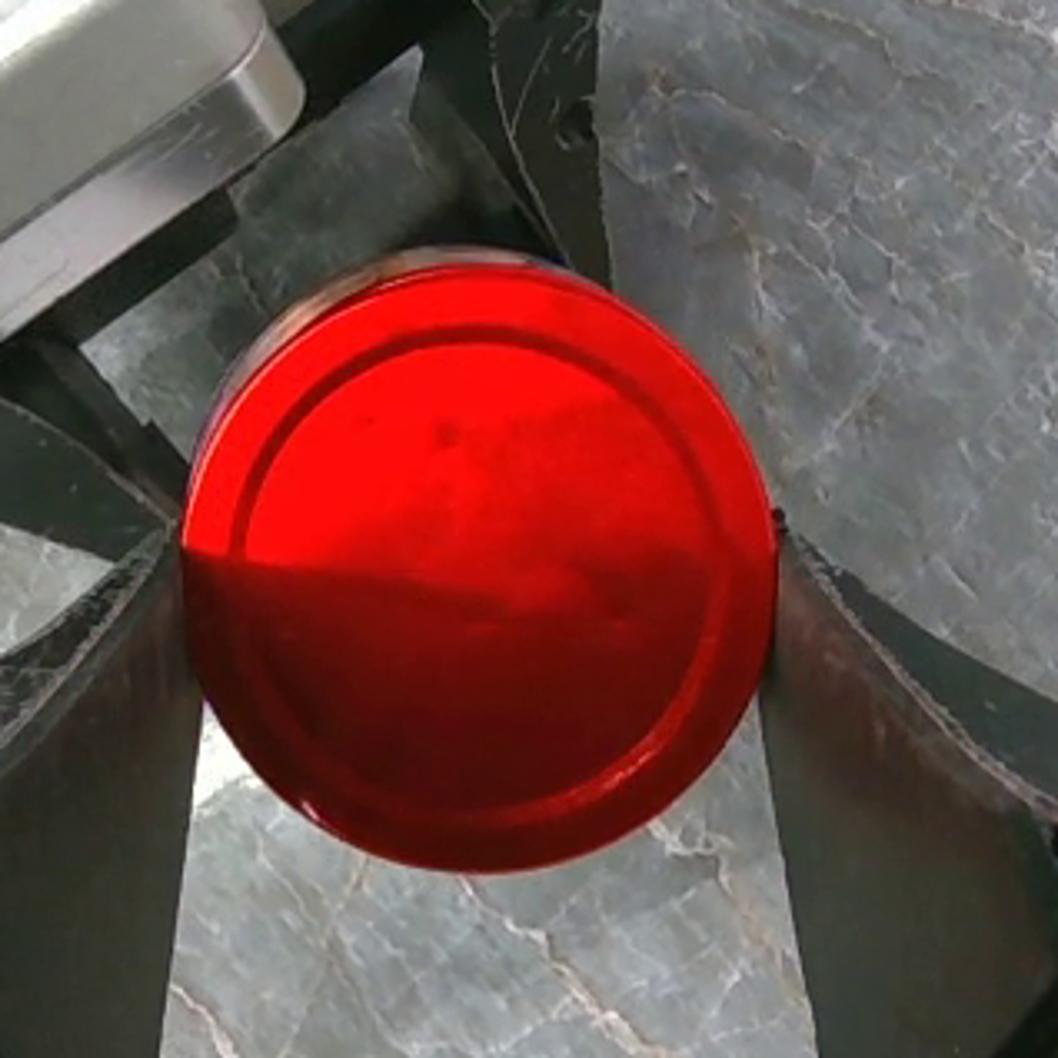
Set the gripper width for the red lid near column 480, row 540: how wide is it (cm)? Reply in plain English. Around 6.0 cm, I'd say.
